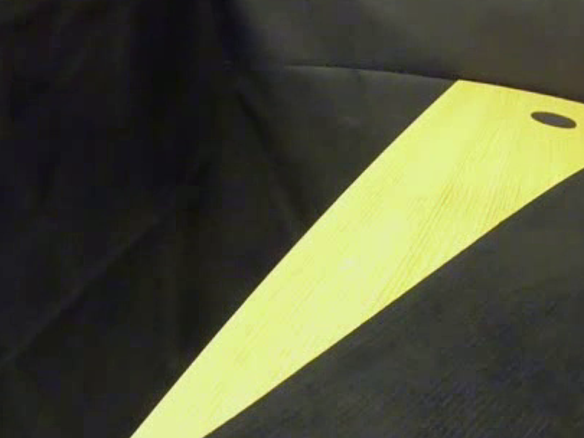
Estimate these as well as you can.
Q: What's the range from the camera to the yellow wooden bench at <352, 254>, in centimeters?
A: 24.1 centimeters
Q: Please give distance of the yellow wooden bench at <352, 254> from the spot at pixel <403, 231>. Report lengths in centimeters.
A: 3.8 centimeters
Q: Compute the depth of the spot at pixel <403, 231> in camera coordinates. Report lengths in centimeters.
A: 25.7 centimeters
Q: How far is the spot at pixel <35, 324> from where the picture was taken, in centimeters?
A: 42.1 centimeters
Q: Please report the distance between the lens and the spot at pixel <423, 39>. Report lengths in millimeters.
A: 618 millimeters
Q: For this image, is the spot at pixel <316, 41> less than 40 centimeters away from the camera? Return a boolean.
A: false
